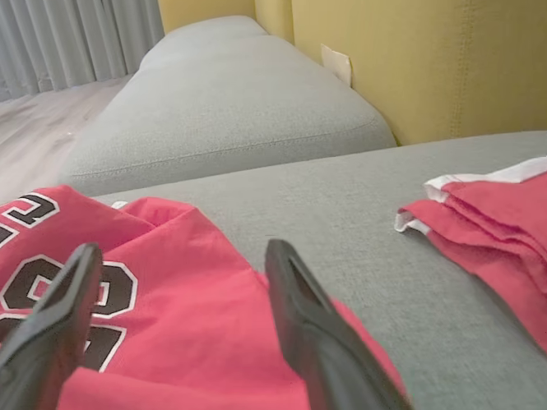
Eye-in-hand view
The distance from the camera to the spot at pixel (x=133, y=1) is 3310mm.
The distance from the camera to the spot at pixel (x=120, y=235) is 253mm.
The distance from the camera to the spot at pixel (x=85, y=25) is 3306mm.
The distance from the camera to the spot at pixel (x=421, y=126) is 644mm.
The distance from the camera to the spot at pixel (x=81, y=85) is 3501mm.
